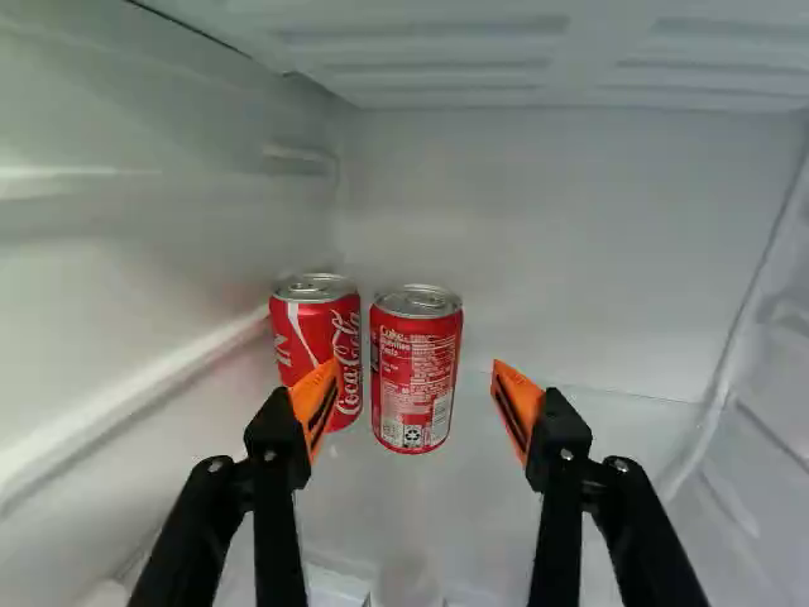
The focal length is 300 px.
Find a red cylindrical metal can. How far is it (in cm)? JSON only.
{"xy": [417, 319], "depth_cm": 16.7}
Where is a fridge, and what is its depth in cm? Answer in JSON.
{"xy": [583, 165], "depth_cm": 23.4}
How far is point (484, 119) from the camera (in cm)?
23.6
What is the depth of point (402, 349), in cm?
17.2
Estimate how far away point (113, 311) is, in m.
0.121
